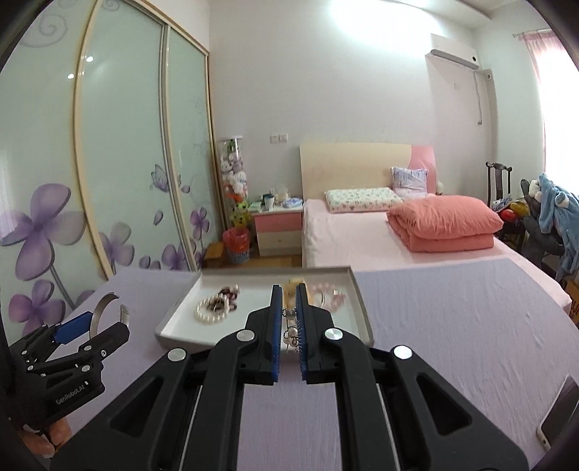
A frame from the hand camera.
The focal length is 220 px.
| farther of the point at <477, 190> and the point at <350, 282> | the point at <477, 190> |
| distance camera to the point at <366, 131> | 2.02m |
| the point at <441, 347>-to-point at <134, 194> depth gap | 0.80m |
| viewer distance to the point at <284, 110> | 2.00m |
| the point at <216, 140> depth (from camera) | 2.12m |
